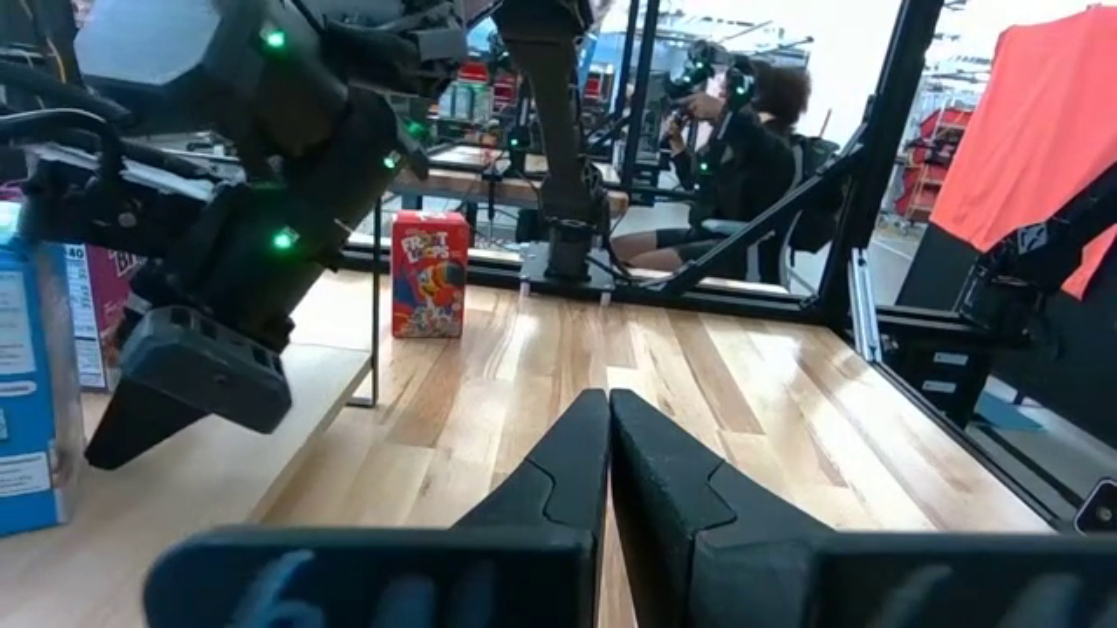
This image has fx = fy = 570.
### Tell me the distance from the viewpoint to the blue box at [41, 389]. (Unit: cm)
I'd say 22.6 cm.

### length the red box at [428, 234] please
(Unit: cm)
Estimated 12.8 cm.

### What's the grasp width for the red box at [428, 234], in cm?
That'd be about 7.0 cm.

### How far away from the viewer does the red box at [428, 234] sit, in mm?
547 mm, roughly.

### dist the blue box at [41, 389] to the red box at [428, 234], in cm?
About 34.9 cm apart.

